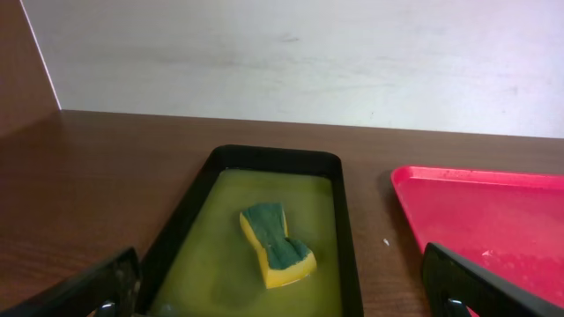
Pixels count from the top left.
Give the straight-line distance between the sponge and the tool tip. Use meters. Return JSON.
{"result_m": 0.189}

